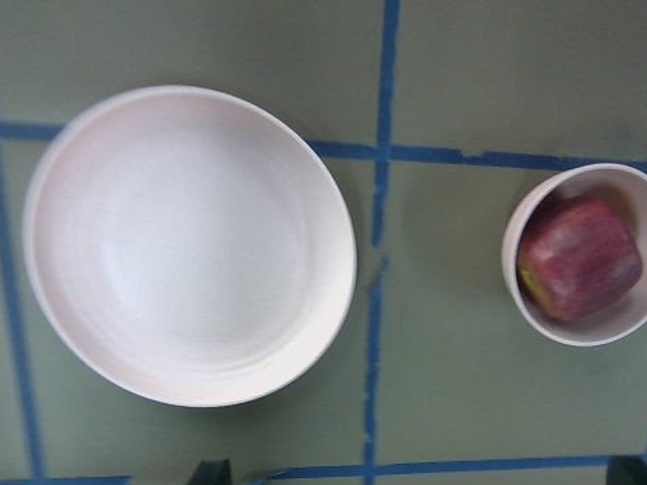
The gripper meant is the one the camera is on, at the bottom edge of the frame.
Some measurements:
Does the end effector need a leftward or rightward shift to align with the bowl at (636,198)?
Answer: right
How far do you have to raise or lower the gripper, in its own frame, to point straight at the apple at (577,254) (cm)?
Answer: 3.1 cm up
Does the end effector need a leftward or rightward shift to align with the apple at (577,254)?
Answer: right
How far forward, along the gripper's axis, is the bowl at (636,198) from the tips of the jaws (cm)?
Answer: 26.7 cm
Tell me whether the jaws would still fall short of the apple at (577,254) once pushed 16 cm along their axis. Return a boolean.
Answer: true
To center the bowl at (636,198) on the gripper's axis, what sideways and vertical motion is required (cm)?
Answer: 15.3 cm right / 6.4 cm up
